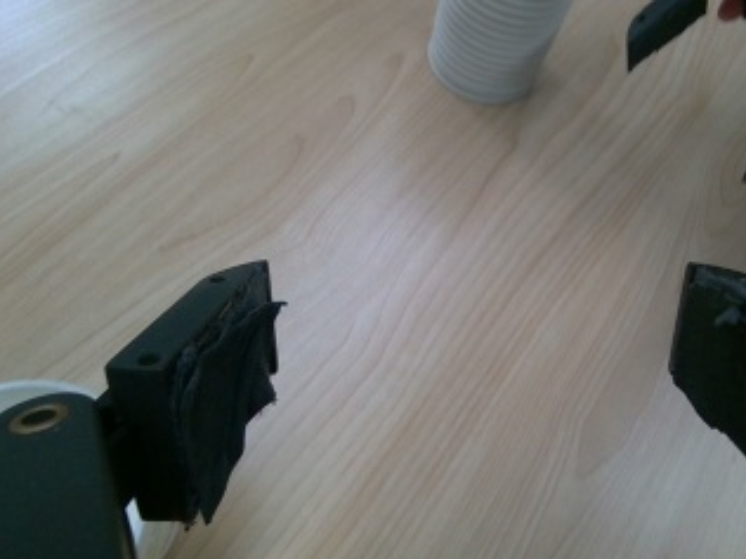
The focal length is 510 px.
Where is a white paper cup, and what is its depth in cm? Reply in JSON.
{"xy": [494, 34], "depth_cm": 28.1}
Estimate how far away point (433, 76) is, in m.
0.33
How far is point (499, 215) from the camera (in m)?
0.29
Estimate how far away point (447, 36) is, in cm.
30.0
